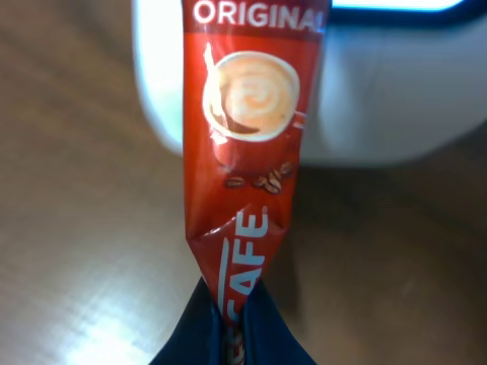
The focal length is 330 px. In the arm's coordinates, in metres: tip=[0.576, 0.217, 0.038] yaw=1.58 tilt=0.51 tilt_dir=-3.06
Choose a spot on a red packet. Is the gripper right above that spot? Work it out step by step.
Red packet: pixel (253, 40)
Going straight down, the gripper lands at: (228, 276)
Error right in the picture ≈ 0.008 m
Error up in the picture ≈ 0.056 m
Picture right, in the arm's axes = (cos(yaw), sin(yaw)) = (cos(1.58), sin(1.58)) = (-0.009, 1.000)
Picture up, in the arm's axes = (-sin(yaw), cos(yaw)) = (-1.000, -0.009)
Move = error right * picture right + error up * picture up = 0.008 * (-0.009, 1.000) + 0.056 * (-1.000, -0.009) = (-0.056, 0.007) m
Target = tip + move = (0.576, 0.217) + (-0.056, 0.007) = (0.520, 0.224) m
Distance to move = sqrt((-0.056)^2 + 0.007^2) = 0.056 m
Lined up (within 0.02 m)? 0.056 >= 0.02, so no
